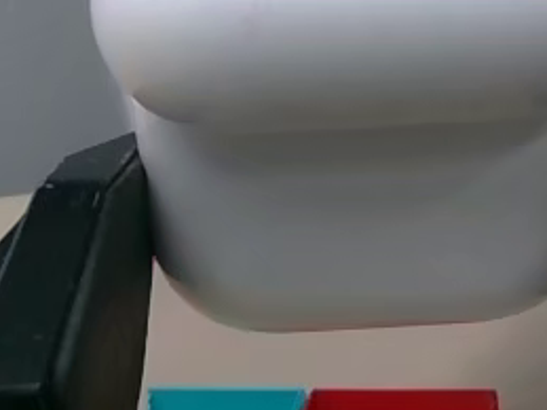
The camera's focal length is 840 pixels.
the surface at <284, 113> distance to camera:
7 cm
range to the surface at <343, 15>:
7 cm
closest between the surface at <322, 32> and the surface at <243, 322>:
the surface at <322, 32>
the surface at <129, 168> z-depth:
9 cm
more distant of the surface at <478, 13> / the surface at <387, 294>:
the surface at <387, 294>
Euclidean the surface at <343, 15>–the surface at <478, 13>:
1 cm
